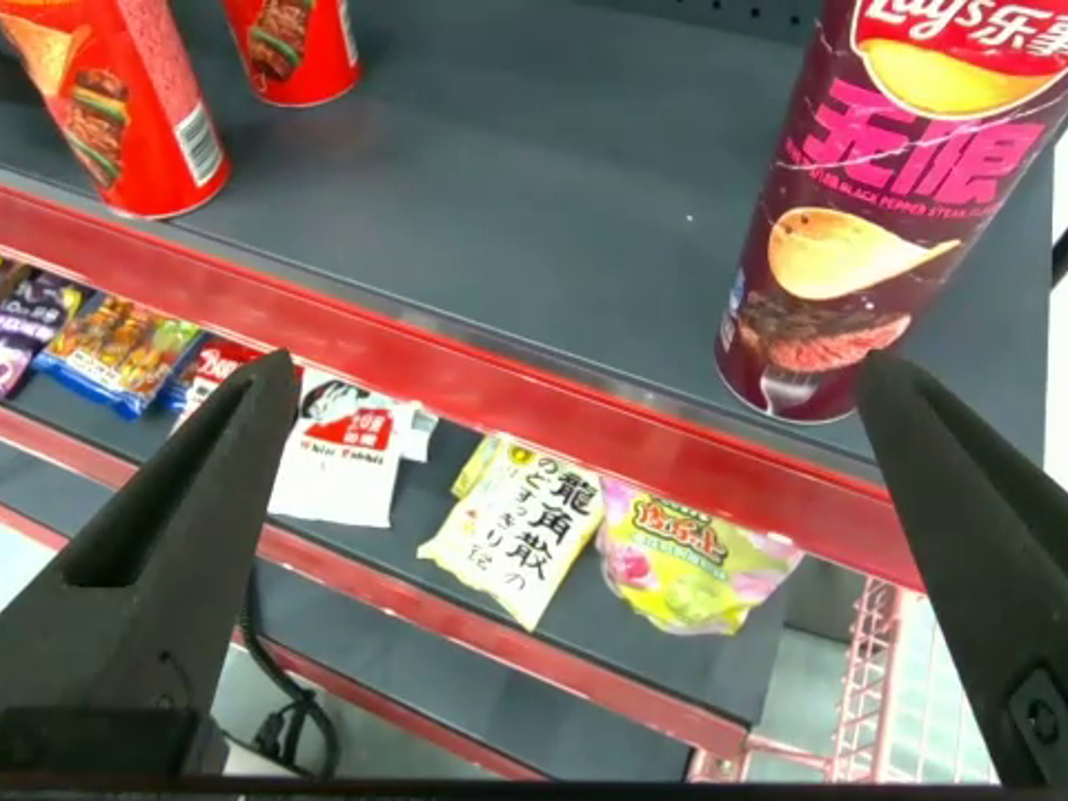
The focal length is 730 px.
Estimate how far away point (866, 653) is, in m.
0.52
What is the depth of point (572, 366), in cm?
30.1
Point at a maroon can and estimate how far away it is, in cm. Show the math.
Location: (920, 199)
Endpoints: (792, 92), (985, 228)
Span in pixels = √((985 − 792)² + (228 − 92)²) = 236 px
Physical span ≈ 6.4 cm
Depth = focal length × physical span / span in pixels = 730 × 6.4 / 236 = 19.8 cm
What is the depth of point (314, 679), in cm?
107.2
